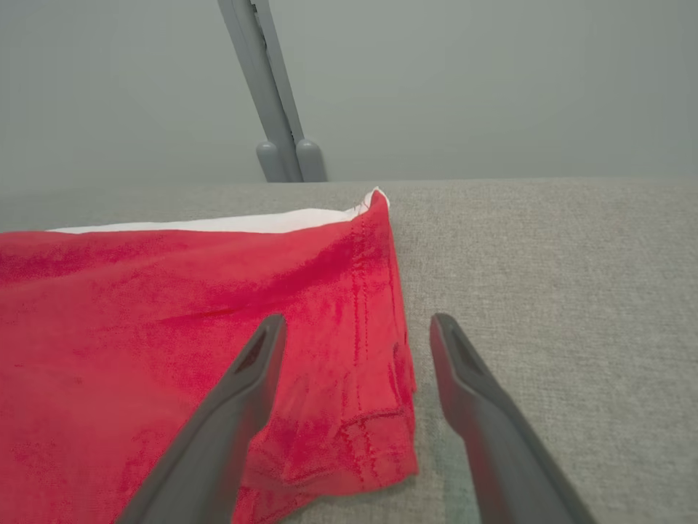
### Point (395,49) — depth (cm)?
It's 48.9 centimeters away.

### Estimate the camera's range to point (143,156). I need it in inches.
Estimated at 27.3 inches.

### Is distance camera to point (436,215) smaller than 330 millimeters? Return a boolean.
true

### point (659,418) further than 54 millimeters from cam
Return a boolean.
true

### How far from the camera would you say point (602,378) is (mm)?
That's 128 millimeters.

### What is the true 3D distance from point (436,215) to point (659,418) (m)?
They're about 0.145 meters apart.

